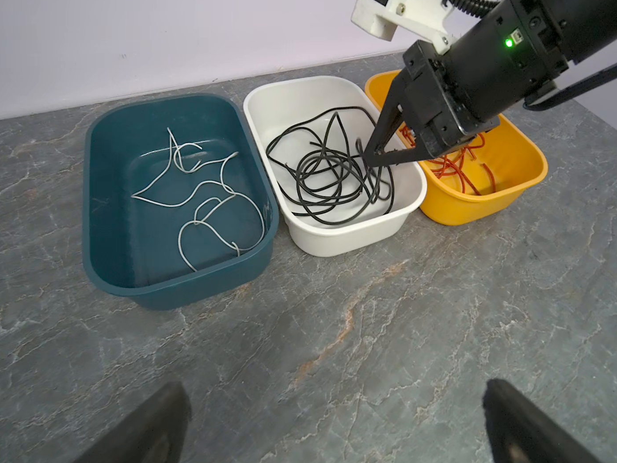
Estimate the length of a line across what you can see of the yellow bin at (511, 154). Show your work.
Physical size ≈ 16.7 cm
Edge pixels: (421, 209), (533, 143)
Size in pixels = √((533 - 421)² + (209 - 143)²) = 130 px
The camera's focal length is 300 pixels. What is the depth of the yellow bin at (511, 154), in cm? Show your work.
Depth = focal length × physical size / size in pixels = 300 × 16.7 / 130 = 38.5 cm
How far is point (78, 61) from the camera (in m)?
0.439
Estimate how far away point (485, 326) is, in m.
0.311
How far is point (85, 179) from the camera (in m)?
0.287
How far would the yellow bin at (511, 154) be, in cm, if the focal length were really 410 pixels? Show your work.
Depth = focal length × physical size / size in pixels = 410 × 16.7 / 130 = 52.7 cm
